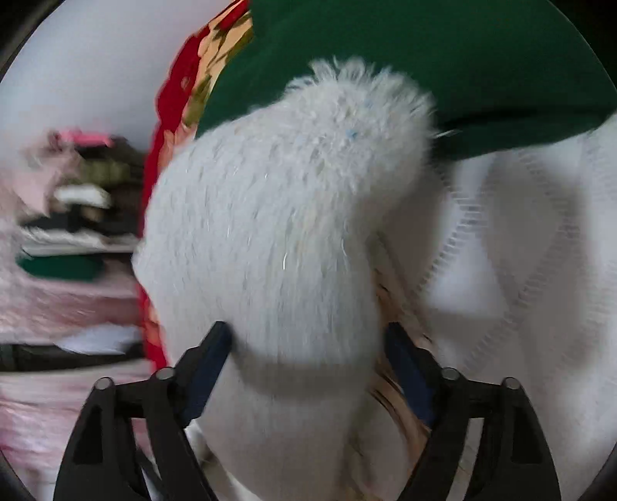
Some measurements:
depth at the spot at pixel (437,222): 4 in
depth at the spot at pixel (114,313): 47 in
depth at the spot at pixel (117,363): 47 in
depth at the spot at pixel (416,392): 3 in
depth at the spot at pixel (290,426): 4 in
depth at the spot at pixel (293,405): 4 in
